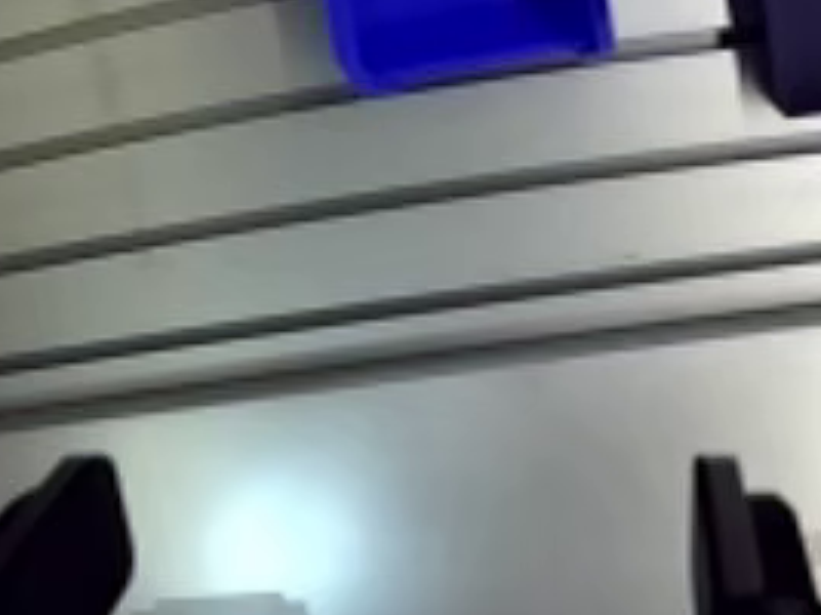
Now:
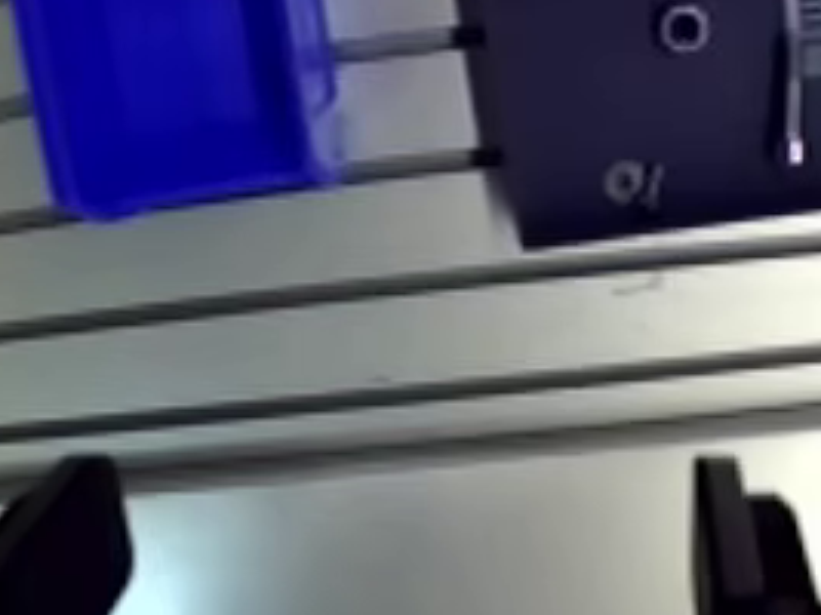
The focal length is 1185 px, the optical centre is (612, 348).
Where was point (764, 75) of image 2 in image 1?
out of view
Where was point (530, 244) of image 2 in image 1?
[784, 116]
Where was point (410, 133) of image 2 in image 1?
[669, 12]
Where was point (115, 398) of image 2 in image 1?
[352, 287]
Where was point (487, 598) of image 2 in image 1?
hidden
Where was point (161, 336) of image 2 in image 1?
[405, 221]
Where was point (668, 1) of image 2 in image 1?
out of view
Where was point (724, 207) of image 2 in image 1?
out of view
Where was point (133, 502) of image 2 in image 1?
[369, 394]
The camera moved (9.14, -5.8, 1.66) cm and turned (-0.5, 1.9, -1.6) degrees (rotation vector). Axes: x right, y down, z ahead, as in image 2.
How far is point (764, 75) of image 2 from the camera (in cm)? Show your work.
Same point in image 1: out of view, so can't triangulate
Depth by eye ≈ 45.7 cm
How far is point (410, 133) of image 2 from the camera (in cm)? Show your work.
Same point in image 1: (669, 12)
Lens distortion: too large to triangulate
Depth by eye ≈ 46.6 cm
